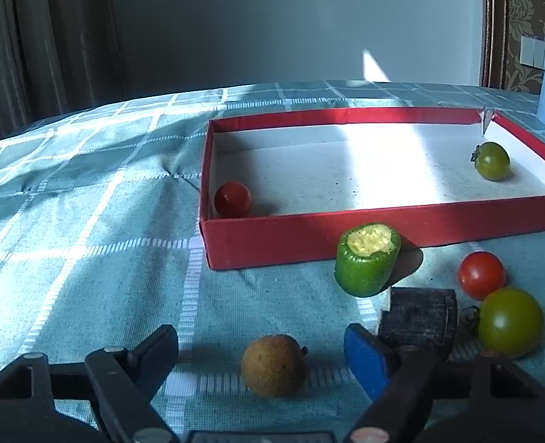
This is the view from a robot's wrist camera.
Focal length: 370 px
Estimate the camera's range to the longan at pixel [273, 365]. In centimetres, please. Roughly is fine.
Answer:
About 13 cm.
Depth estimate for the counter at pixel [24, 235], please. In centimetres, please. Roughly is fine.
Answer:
About 25 cm.
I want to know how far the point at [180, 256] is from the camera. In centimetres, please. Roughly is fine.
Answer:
About 23 cm.
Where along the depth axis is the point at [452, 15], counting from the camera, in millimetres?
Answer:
About 928 mm.
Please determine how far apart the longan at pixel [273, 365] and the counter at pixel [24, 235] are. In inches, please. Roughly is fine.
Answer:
About 10 in.
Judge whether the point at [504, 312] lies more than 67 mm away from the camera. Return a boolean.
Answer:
True
